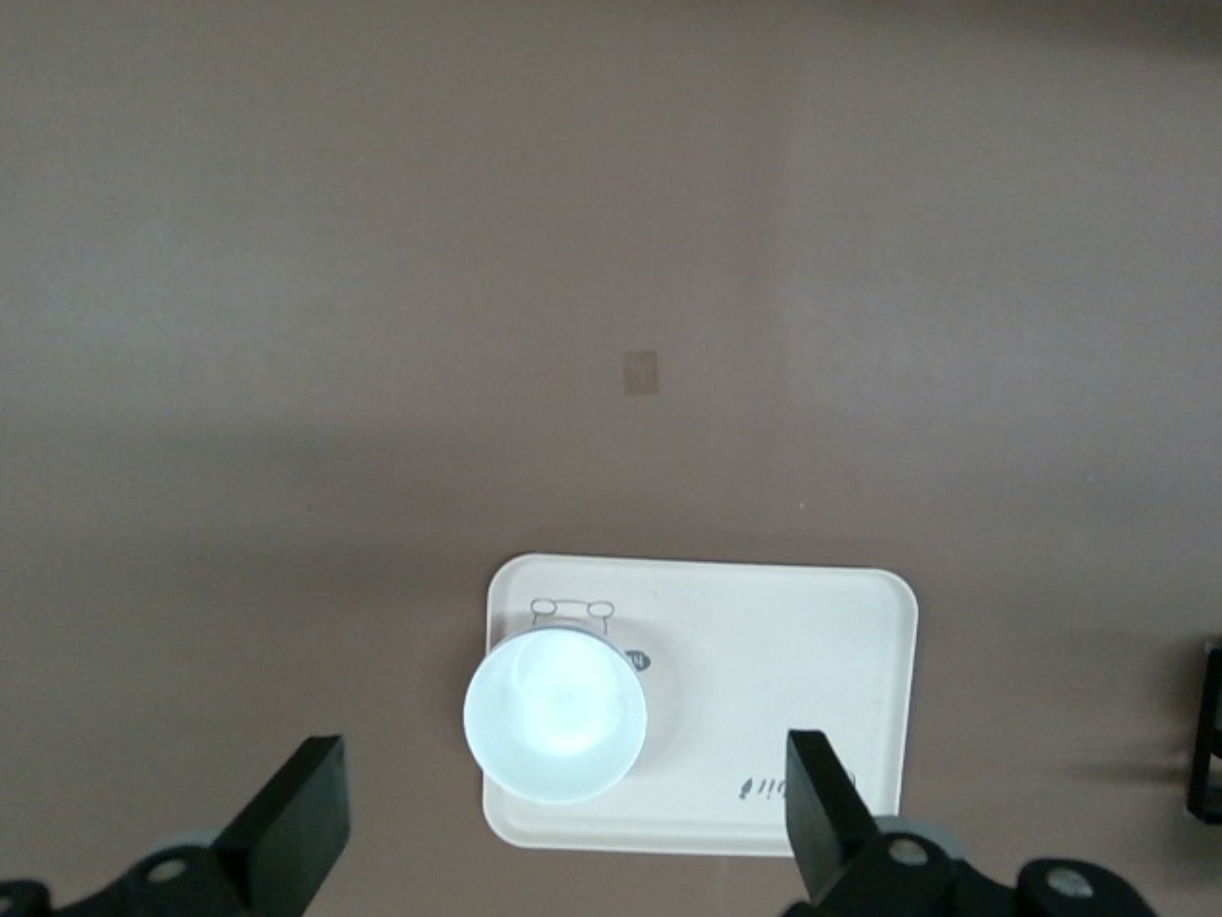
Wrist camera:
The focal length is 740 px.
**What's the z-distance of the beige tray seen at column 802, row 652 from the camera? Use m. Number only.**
0.534

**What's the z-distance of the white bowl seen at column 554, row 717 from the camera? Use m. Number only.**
0.521

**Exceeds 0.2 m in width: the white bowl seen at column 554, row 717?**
no

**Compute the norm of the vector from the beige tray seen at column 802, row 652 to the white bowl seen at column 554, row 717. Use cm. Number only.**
18.4

